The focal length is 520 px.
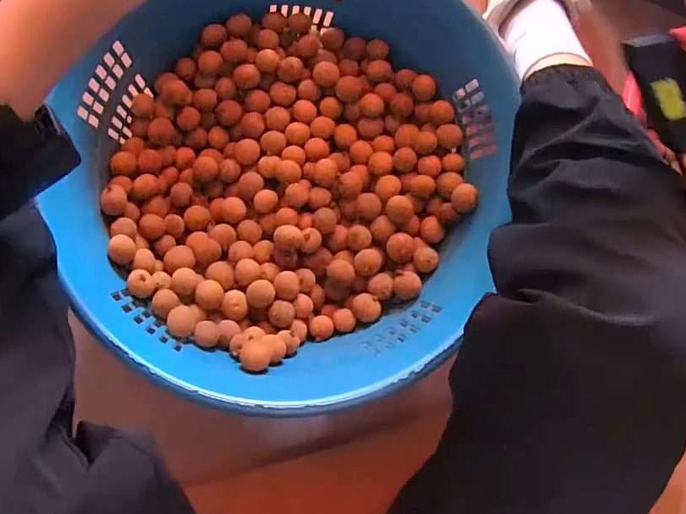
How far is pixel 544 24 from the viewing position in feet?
1.391

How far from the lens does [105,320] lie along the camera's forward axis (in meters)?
0.319

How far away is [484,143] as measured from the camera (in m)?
0.434

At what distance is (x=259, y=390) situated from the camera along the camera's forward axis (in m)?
0.341

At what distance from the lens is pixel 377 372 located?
1.179 ft

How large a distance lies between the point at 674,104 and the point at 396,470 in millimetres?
380

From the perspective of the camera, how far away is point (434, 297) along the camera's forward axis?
1.343ft

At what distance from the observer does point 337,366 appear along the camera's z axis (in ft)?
1.224

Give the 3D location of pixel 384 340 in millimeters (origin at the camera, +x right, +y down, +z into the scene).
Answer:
(32, 64, 394)

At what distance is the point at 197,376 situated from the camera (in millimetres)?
340

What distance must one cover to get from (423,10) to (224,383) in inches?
13.12

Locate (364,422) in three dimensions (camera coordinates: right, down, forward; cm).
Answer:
(1.8, 14.9, 45.0)

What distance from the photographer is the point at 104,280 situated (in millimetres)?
347

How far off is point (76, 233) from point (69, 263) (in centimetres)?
2.8

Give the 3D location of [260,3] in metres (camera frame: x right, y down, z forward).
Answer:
(-0.077, -0.229, 0.422)
